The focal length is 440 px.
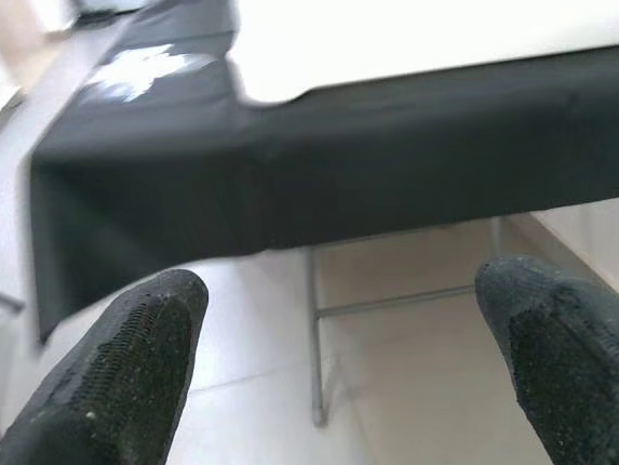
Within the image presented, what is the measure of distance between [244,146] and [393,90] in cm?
12.2

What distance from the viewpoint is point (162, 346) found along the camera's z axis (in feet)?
0.25

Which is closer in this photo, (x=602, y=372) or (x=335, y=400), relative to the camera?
(x=602, y=372)

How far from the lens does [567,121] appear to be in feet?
1.06

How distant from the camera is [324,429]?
38.89 inches

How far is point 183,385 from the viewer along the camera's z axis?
8.4cm

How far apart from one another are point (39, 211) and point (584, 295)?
340mm

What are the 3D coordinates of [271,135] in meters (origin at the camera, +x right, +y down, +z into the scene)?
(-0.027, -0.069, 0.314)

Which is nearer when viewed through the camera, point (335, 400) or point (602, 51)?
point (602, 51)

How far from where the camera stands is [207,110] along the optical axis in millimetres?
337

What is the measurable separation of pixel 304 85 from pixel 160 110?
0.11 meters

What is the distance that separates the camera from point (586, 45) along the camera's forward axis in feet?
1.15

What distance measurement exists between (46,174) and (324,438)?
85.0 cm

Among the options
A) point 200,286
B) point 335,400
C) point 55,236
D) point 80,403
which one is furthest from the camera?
point 335,400

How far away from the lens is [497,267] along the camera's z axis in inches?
3.72

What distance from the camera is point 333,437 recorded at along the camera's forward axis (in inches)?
38.18

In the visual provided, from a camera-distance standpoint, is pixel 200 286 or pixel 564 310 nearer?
pixel 564 310

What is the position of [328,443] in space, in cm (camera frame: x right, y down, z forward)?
(4.3, 46.1, 95.7)

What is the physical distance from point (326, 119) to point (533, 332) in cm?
26.2

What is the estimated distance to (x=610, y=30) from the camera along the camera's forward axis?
349mm

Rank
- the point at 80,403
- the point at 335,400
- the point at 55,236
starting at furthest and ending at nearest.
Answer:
the point at 335,400, the point at 55,236, the point at 80,403

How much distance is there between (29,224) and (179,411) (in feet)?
0.94

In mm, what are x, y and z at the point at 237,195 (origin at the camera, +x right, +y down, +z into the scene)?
(-54, -28, 331)
